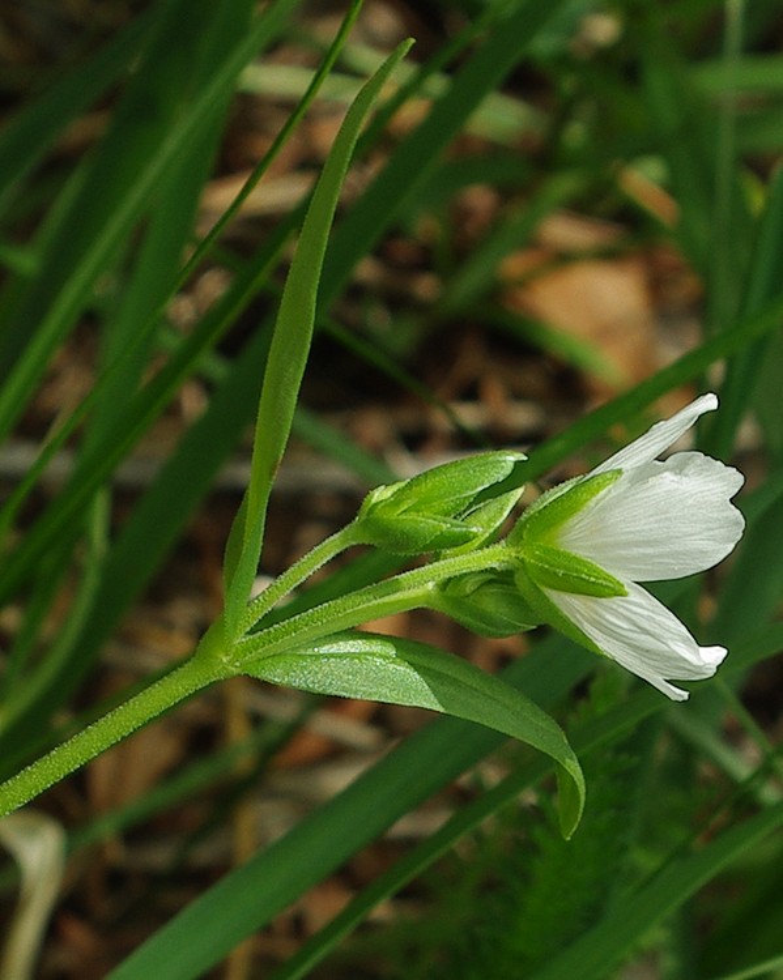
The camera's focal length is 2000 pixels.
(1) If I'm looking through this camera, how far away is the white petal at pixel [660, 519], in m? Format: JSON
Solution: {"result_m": 0.136}
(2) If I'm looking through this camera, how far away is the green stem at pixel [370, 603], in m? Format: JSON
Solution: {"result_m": 0.136}
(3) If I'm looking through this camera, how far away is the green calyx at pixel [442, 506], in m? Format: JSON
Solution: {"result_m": 0.137}
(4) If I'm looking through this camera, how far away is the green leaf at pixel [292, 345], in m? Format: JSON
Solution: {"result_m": 0.133}
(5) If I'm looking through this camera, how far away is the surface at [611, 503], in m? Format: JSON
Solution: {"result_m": 0.137}
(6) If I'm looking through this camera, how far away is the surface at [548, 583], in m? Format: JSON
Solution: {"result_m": 0.138}
